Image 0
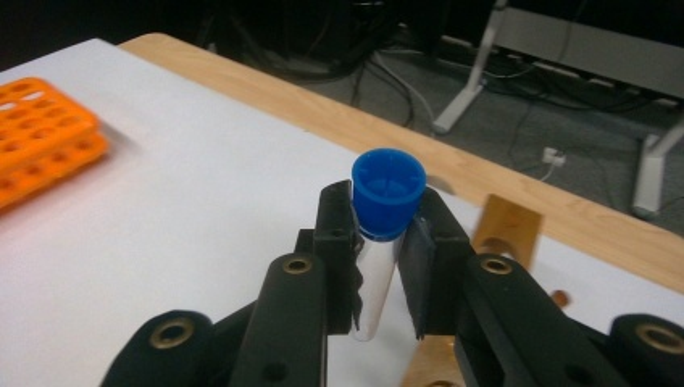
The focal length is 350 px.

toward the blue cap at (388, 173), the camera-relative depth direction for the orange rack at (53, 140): closer
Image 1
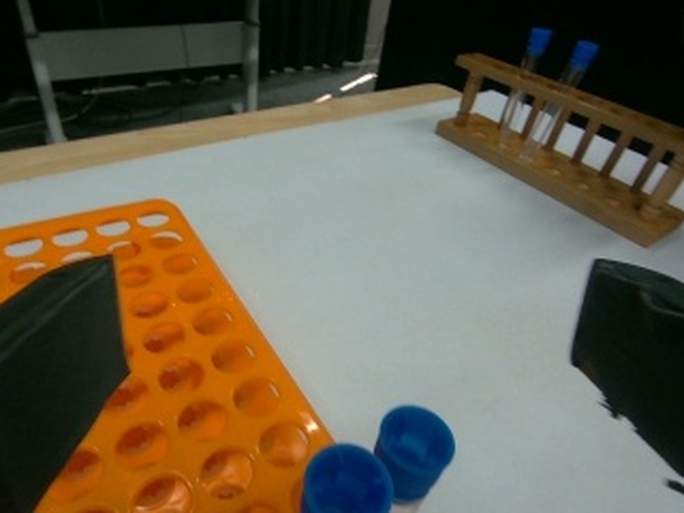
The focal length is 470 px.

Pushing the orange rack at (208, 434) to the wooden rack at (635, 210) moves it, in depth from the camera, farther
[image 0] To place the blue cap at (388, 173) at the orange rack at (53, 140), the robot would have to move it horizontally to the left in the image.
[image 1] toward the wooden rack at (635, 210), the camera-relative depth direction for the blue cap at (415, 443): farther
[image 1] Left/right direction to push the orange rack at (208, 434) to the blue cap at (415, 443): right.
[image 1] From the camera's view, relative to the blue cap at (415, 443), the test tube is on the right.
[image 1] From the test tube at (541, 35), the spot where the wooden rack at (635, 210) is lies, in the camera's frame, 7.9 cm right, 15.7 cm down and 0.6 cm back.
